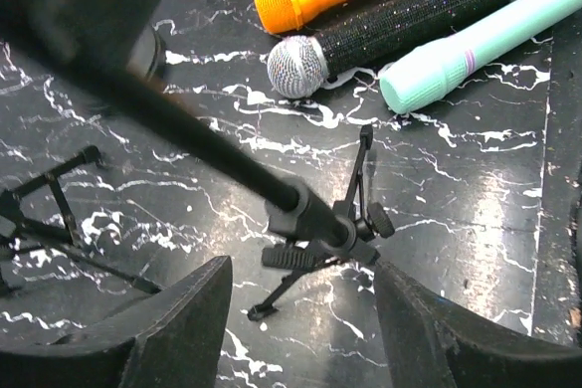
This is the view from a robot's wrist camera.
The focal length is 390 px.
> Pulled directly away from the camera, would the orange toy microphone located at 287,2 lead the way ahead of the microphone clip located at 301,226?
yes
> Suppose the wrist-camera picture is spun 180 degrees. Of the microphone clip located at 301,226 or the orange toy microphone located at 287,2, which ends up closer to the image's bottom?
the orange toy microphone
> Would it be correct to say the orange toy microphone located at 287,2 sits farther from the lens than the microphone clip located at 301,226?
yes
